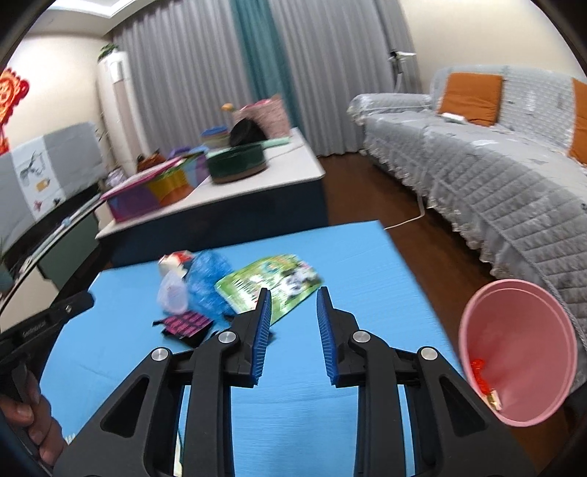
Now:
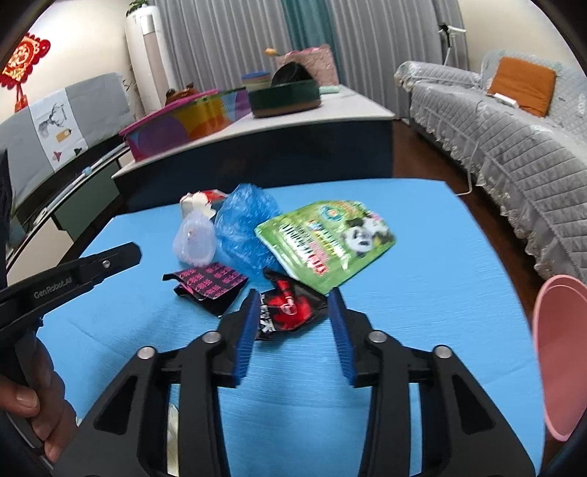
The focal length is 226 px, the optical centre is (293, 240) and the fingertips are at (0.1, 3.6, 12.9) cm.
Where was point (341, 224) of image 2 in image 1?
[278, 275]
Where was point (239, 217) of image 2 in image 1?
[203, 276]
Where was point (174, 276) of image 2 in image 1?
[161, 322]
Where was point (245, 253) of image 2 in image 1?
[209, 303]
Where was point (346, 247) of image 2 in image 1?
[282, 292]
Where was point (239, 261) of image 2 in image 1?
[206, 309]
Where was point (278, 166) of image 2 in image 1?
[233, 228]
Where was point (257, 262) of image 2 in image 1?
[218, 309]
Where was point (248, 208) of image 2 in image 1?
[209, 269]
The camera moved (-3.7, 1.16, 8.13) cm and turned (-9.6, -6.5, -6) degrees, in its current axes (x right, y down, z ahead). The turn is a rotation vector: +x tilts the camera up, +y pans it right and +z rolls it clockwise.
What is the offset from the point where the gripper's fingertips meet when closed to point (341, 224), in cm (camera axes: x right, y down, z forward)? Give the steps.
Same point in image 1: (278, 275)
Lens distortion: small
With the camera's turn undone = (278, 275) rotated by (9.6, 6.5, 6) degrees = (302, 236)
Disparity in x = 302 - 341 = -39 px
Pixels from centre = 302 - 293 = 9 px
Depth = (focal length * move right - pixels from centre * move ahead) / disparity = (226 * (-3.7) - 9 * 8.13) / (-39) = (-836.2 - 73.17) / (-39) = -909.37 / (-39) = 23.3 cm
Right of the camera = (x - centre x) * depth / focal length = (341 - 293) * 23.3 / 226 = 4.9 cm
Down from the camera = (y - centre y) * depth / focal length = (224 - 240) * 23.3 / 226 = -1.6 cm
From the fingertips = (right, down, depth) - fingertips = (4.9, -1.6, 23.3) - (0.1, 3.6, 12.9) = (4.8, -5.2, 10.4) cm
Between the fingers? no
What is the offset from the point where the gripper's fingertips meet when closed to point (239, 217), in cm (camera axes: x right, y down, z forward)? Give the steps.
Same point in image 1: (203, 276)
Lens distortion: too large to triangulate
Estimated depth ≈ 22.4 cm
Right of the camera ≈ -5.5 cm
Down from the camera ≈ -2.4 cm
From the fingertips = (right, down, depth) - fingertips = (-5.5, -2.4, 22.4) - (0.1, 3.6, 12.9) = (-5.6, -6.0, 9.5) cm
Between the fingers? no
